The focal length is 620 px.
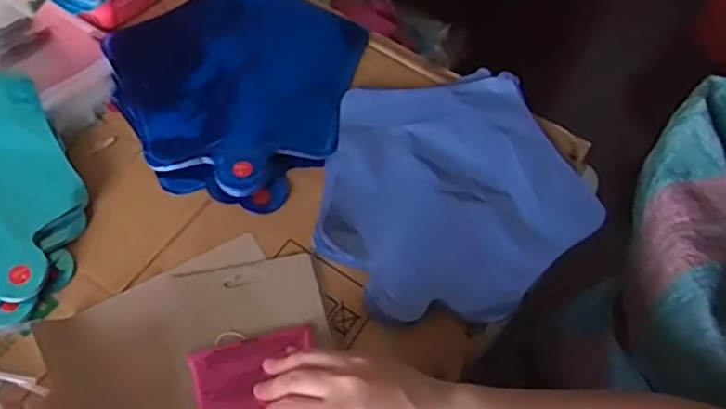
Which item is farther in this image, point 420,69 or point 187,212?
point 420,69

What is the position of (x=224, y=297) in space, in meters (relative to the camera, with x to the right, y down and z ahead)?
(-0.108, 0.073, 0.474)

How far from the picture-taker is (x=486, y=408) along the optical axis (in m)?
0.399

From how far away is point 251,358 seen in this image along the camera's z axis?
442 mm

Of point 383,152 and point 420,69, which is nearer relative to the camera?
point 383,152

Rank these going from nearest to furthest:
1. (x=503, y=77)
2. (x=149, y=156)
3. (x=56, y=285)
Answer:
(x=56, y=285) → (x=149, y=156) → (x=503, y=77)

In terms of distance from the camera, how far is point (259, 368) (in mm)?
439

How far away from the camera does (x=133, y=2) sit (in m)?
0.609

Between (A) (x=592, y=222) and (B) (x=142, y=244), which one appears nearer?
(B) (x=142, y=244)

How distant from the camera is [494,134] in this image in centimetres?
58.4

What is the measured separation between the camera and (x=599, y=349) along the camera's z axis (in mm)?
613

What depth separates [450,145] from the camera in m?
0.570

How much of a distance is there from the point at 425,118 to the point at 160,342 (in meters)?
0.306

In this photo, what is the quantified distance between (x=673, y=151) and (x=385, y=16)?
71.5cm

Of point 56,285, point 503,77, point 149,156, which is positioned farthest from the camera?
point 503,77

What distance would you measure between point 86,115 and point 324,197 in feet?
0.771

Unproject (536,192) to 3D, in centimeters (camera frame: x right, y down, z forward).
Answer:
(15.4, -1.0, 55.9)

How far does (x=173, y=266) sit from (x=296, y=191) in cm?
12.5

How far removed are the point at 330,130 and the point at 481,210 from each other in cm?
15.1

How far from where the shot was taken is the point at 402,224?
519 mm

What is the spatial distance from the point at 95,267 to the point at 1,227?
0.258 feet

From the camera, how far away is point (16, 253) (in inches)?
17.97

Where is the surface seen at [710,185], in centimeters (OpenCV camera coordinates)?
(30.7, -1.6, 56.3)
